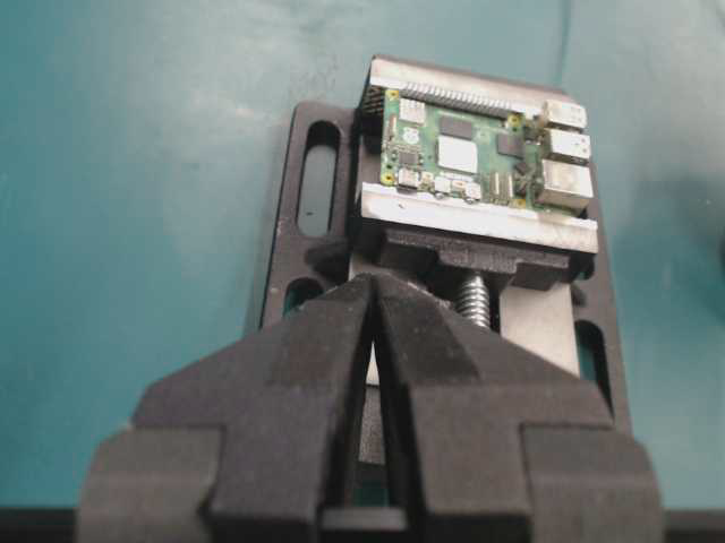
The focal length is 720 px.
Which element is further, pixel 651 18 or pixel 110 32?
pixel 651 18

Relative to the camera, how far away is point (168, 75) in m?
0.384

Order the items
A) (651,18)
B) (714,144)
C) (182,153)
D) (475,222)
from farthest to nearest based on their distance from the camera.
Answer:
(651,18) → (714,144) → (182,153) → (475,222)

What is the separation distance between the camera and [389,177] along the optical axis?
0.303 meters

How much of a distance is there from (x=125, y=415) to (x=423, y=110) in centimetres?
18.3

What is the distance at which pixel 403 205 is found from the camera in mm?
296

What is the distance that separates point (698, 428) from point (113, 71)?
0.340 m

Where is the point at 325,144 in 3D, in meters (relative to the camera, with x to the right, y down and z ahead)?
(-0.013, -0.065, 0.383)

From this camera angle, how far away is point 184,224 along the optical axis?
33.7 centimetres

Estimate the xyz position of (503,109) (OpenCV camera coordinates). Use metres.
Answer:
(0.072, -0.074, 0.337)

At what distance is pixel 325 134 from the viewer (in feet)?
1.259

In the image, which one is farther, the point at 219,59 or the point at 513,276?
the point at 219,59

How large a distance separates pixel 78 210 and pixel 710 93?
1.302ft

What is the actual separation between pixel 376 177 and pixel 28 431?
0.179m

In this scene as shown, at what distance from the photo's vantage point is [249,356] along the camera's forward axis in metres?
0.096

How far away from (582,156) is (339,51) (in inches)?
6.74

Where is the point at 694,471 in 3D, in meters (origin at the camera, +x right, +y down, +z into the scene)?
(0.156, 0.092, 0.323)

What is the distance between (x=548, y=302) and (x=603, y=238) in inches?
2.91

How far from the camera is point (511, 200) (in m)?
0.310

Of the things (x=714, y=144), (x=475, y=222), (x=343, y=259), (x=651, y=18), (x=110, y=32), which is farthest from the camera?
(x=651, y=18)

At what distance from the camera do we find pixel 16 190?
12.92 inches

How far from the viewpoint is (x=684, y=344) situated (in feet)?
1.177

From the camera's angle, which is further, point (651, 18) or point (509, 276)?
point (651, 18)
